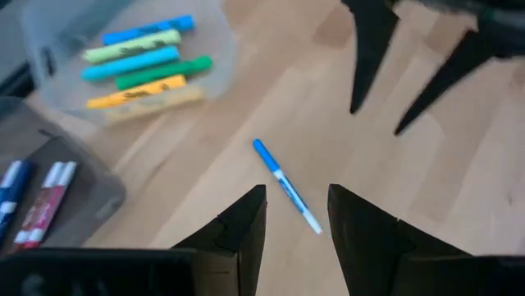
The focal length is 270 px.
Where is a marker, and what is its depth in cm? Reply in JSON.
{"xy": [286, 185], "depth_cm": 32.6}
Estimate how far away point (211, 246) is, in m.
0.06
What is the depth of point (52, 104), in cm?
26.2
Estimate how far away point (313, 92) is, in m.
0.37
